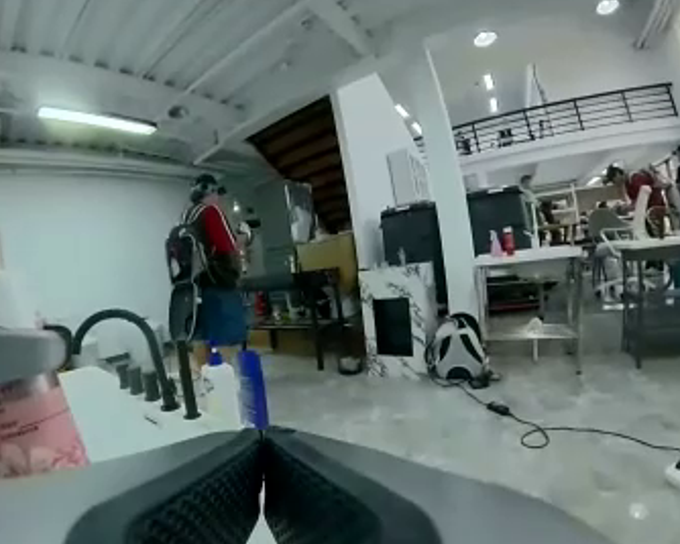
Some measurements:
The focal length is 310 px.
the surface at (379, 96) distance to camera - 403 centimetres.
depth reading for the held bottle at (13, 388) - 10 centimetres.
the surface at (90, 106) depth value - 212 centimetres.
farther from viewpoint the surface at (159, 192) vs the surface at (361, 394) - The surface at (159, 192).
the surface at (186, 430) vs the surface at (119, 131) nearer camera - The surface at (186, 430).
